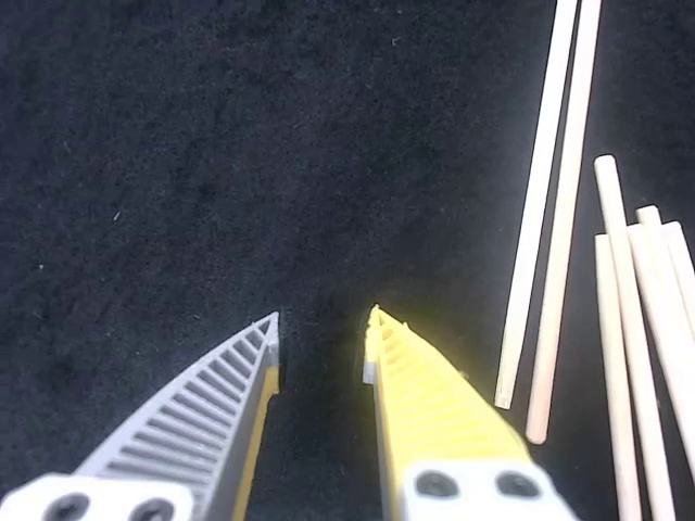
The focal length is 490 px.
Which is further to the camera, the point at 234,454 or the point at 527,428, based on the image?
the point at 527,428

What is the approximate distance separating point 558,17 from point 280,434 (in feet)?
0.523

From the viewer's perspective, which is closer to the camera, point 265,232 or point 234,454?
point 234,454

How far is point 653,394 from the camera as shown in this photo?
0.487 feet

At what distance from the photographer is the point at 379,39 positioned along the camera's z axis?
162 millimetres

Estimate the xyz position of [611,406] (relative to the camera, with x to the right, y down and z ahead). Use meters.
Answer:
(0.082, 0.046, 0.148)

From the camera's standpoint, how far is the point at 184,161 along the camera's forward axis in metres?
0.156

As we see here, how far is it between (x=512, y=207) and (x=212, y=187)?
9.4 cm

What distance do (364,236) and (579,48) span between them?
9.4 cm

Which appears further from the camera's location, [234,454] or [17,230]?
[17,230]

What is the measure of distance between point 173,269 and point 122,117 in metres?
0.052

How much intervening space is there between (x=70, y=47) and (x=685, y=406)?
22.4cm

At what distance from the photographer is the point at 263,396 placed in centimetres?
10.7

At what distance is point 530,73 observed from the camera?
161 mm

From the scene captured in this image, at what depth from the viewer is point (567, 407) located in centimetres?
14.8

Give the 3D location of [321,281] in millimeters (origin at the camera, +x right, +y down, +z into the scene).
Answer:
(-4, 9, 151)

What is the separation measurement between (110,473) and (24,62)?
145mm

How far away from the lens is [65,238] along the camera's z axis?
15.3 centimetres

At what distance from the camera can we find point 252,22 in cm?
16.3

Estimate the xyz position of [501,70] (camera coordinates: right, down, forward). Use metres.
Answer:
(0.054, -0.060, 0.161)

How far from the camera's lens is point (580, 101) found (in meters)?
0.160
